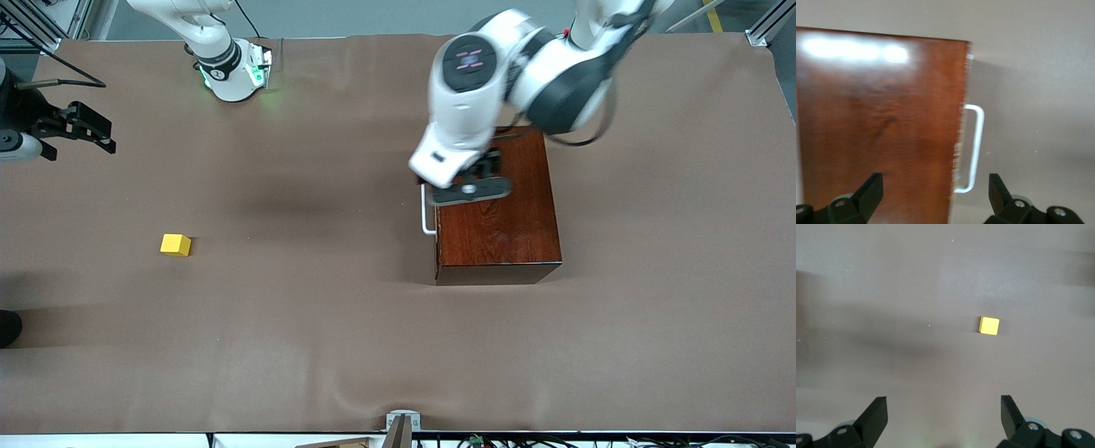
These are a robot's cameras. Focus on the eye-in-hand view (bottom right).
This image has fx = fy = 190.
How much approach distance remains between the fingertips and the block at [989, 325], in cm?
Roughly 42.4 centimeters

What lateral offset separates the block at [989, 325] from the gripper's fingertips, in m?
0.113 meters to the right

